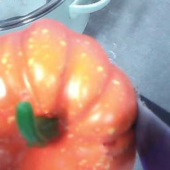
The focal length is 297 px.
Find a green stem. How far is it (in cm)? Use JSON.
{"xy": [36, 126], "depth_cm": 9.4}
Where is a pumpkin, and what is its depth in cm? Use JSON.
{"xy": [44, 102], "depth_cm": 9.6}
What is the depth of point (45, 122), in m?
0.096
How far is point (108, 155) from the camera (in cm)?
8.1
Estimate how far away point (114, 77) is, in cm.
10.7
